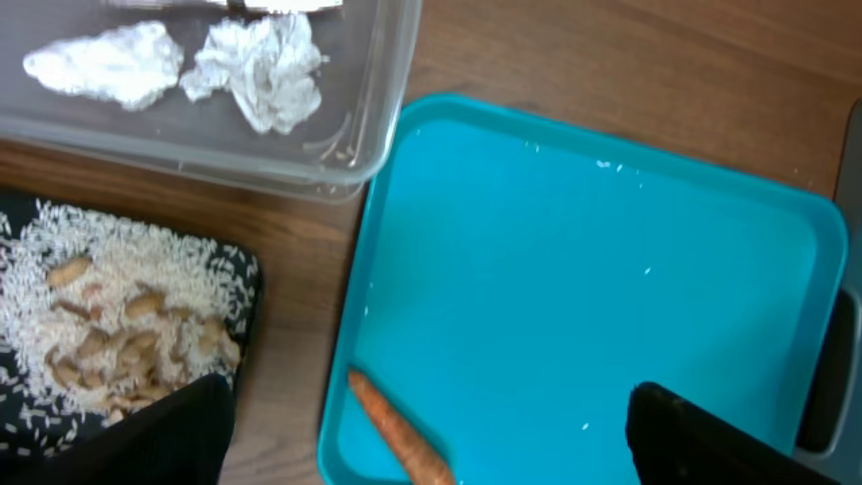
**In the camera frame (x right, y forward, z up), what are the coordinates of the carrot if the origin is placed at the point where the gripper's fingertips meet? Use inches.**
(-0.2, 8.4, -4.8)

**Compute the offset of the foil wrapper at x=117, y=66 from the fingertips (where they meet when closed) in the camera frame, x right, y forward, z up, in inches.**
(-6.6, 5.4, 5.1)

